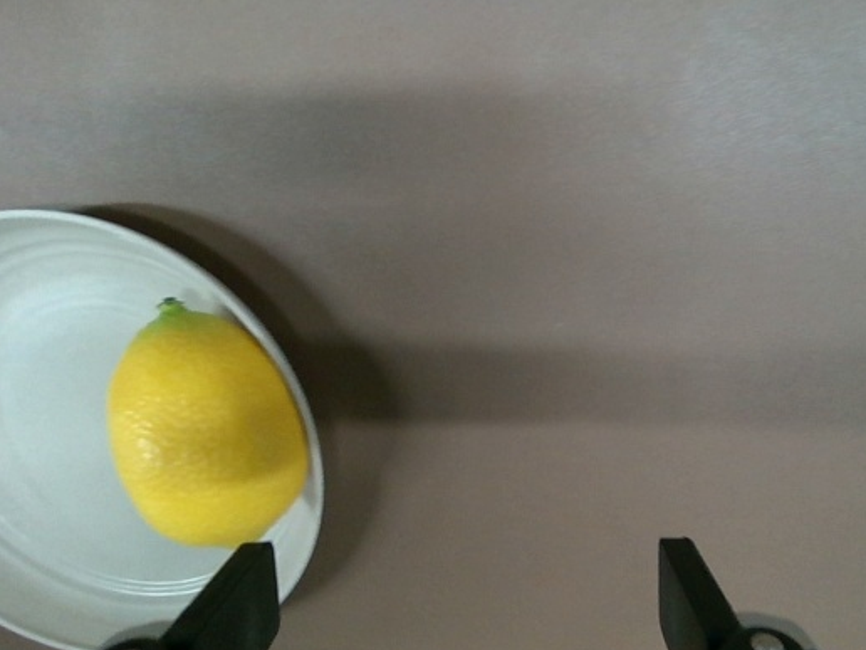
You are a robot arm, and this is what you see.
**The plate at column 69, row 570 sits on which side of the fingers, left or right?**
Left, I think.

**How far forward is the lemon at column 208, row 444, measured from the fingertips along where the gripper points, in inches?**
The lemon at column 208, row 444 is 2.6 in ahead.

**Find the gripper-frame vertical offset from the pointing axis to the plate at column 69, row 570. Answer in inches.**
Move 3.1 in down.

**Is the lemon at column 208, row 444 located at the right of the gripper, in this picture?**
Nope.

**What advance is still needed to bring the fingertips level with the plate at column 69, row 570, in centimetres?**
Looks like 13.4 cm.

